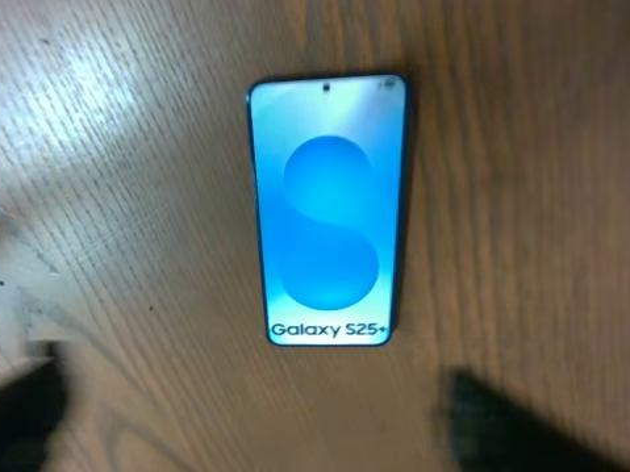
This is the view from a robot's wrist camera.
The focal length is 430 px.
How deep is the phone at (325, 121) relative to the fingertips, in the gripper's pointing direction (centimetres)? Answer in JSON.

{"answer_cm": 14}

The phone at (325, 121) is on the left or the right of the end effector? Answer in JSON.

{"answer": "right"}

